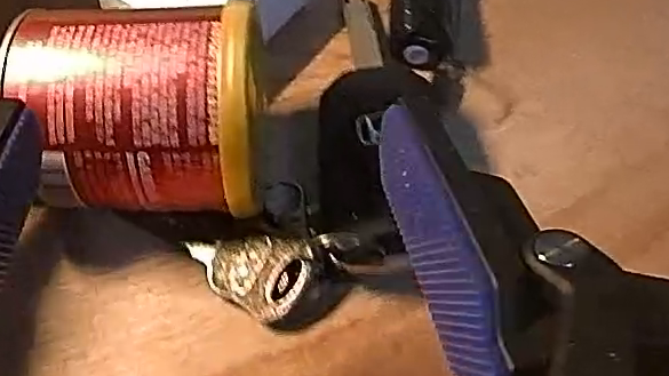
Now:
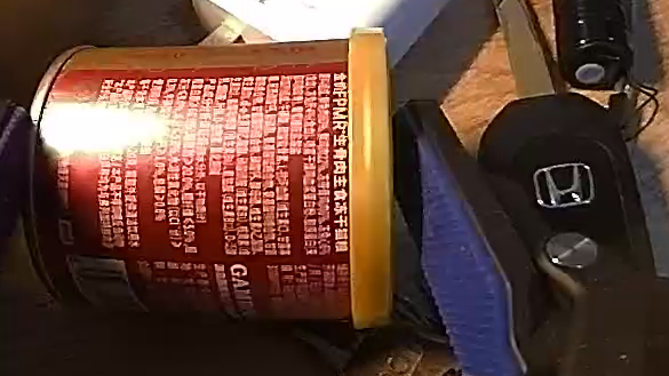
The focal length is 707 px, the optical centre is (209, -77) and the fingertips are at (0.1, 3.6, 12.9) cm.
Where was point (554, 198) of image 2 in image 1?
[372, 136]
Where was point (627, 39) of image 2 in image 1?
[446, 27]
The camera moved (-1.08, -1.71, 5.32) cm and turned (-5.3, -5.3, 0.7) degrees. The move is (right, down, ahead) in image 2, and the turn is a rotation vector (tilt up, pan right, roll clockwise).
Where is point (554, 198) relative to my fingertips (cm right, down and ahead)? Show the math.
Match in image 1: (372, 136)
Lens distortion: too large to triangulate
Estimated depth: about 12.5 cm
Right of the camera: about 7.1 cm
Down from the camera: about 5.7 cm
From the fingertips = (right, down, depth) - fingertips = (7.1, 5.7, 12.5) - (0.1, 3.6, 12.9) = (7.0, 2.1, -0.4) cm
Between the fingers? no
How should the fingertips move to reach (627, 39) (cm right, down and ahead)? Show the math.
Match in image 1: (446, 27)
Lens distortion: too large to triangulate
Estimated depth: about 15.5 cm
Right of the camera: about 10.6 cm
Down from the camera: about 2.9 cm
From the fingertips = (right, down, depth) - fingertips = (10.6, 2.9, 15.5) - (0.1, 3.6, 12.9) = (10.5, -0.7, 2.6) cm
Between the fingers? no
